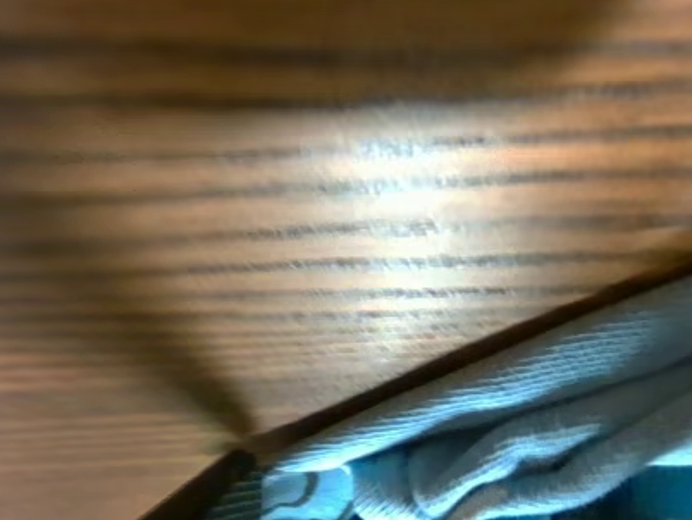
Checking: how far is the cloth at pixel x=670, y=386 from my camera right now? -> 0.076 m.
Sideways move to line up with the cloth at pixel x=670, y=386, please. -> Right by 0.036 m.
How much do I need to move up or down, in my own frame, to center the gripper on the cloth at pixel x=670, y=386? -> Up by 0.026 m.
